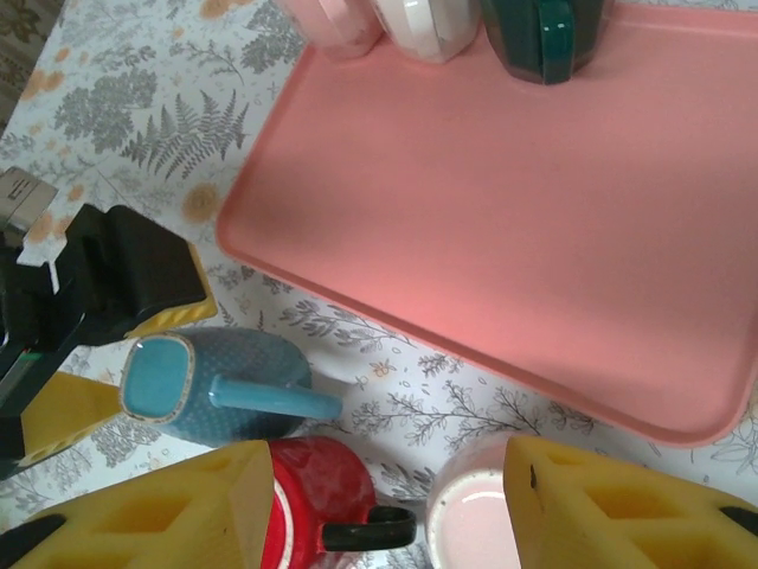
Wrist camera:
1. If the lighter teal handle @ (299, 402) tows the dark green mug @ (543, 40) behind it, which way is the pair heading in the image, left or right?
left
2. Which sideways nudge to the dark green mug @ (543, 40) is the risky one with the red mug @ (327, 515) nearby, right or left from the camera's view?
left
